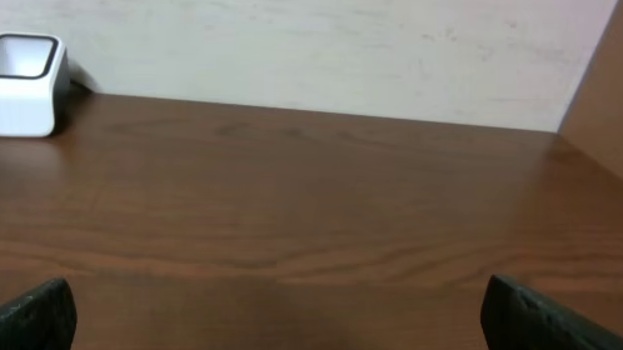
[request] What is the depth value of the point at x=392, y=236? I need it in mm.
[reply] 375
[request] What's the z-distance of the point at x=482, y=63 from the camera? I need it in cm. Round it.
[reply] 59
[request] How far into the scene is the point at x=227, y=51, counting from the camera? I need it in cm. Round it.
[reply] 54
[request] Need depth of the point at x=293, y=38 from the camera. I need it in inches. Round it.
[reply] 21
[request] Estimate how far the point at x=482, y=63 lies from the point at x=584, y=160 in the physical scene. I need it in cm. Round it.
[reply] 19
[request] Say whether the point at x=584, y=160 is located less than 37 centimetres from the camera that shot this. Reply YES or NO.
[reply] NO
